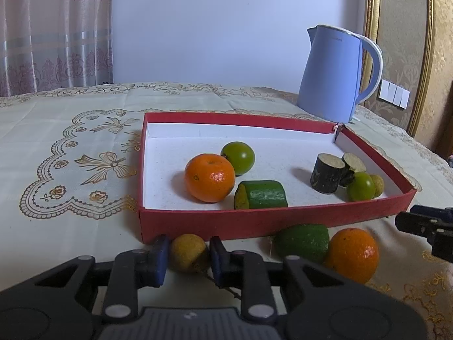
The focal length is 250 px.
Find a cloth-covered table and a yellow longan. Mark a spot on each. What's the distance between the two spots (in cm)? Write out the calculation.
Cloth-covered table: at (33, 158), depth ≈ 26.0 cm
Yellow longan: at (189, 253), depth ≈ 13.6 cm
Difference across the image ≈ 20.7 cm
Depth difference = 26.0 - 13.6 = 12.4 cm
Total distance = √(difference across the image² + depth difference²) = √(20.7² + 12.4²) = 24.1 cm
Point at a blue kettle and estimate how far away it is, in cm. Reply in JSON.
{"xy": [335, 75], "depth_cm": 45.3}
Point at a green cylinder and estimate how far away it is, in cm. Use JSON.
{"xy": [261, 194], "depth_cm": 18.1}
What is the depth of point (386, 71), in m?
0.728
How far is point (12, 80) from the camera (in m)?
0.705
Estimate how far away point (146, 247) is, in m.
0.169
